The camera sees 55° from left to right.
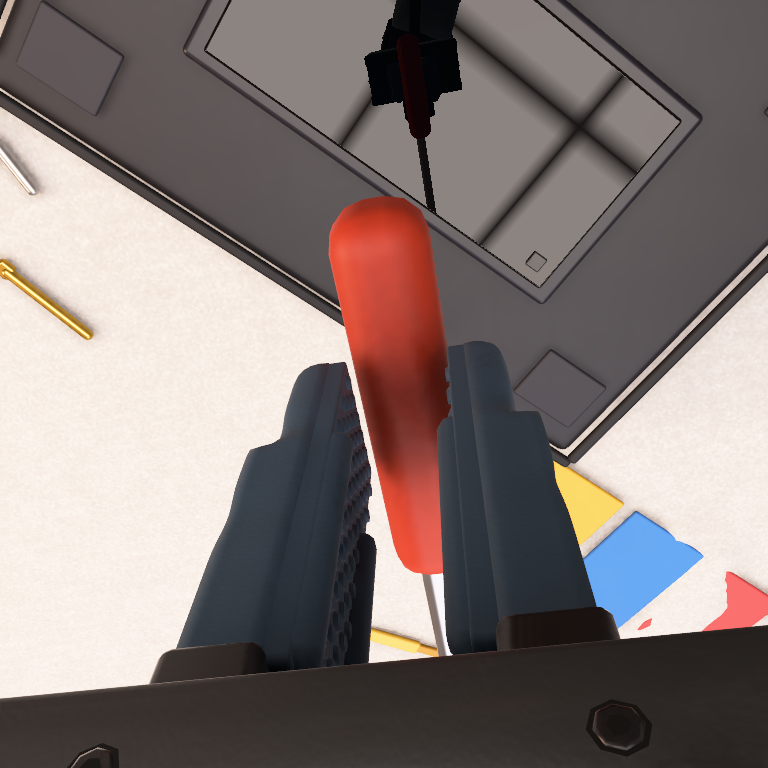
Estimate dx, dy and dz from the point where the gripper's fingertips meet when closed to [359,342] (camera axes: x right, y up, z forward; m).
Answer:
(-0.010, 0.014, -0.007)

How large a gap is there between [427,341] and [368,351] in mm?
12

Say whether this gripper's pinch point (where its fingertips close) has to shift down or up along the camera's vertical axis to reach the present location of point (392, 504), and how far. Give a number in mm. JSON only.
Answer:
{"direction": "down", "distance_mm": 21}

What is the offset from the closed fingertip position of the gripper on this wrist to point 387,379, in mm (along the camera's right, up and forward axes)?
(-4, 7, -5)

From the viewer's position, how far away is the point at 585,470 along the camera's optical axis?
0.58 m

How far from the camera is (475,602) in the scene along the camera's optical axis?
84mm

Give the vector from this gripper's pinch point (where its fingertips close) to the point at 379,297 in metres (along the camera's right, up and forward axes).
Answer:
(-0.006, 0.022, -0.014)

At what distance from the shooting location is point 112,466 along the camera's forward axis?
59.5cm

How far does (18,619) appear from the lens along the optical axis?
68.1 cm

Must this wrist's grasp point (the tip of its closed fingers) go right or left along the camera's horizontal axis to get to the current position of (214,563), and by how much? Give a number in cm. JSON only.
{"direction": "left", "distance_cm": 2.7}

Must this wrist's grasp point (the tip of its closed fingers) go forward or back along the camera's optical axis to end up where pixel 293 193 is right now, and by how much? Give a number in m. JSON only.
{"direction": "forward", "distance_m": 0.293}

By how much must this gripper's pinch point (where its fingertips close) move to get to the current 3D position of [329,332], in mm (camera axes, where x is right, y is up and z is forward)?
(-44, 43, 378)

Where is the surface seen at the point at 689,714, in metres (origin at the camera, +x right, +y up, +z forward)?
(0.023, -0.025, 0.056)

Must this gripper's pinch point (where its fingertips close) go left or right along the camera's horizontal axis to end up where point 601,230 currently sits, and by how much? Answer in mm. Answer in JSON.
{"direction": "right", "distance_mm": 126}

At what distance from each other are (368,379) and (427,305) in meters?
0.02

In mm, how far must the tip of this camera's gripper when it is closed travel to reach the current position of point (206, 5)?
333

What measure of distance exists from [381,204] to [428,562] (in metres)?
0.08

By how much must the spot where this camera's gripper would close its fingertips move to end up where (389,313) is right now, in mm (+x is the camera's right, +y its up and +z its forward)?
(-4, 19, -12)

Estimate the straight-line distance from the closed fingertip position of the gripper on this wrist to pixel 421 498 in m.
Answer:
0.02

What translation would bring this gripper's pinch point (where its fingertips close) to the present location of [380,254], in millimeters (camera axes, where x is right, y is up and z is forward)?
(-6, 30, -17)
